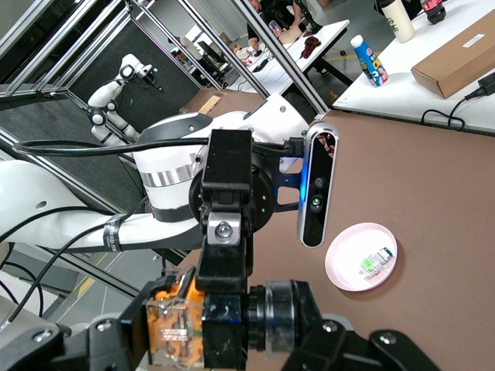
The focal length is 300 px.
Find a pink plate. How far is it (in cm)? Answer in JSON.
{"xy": [361, 239], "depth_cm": 74.7}
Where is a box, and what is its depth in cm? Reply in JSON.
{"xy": [466, 57], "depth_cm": 81.9}
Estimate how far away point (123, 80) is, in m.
2.172
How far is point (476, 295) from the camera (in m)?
0.526
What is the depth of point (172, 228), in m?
0.342
